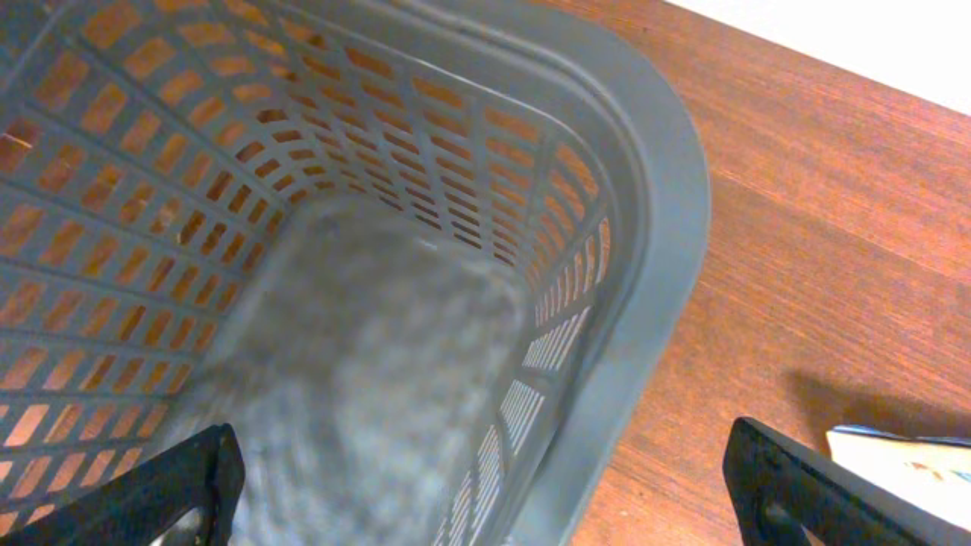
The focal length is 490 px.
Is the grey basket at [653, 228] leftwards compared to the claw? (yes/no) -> No
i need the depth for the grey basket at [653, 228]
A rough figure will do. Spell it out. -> Six inches
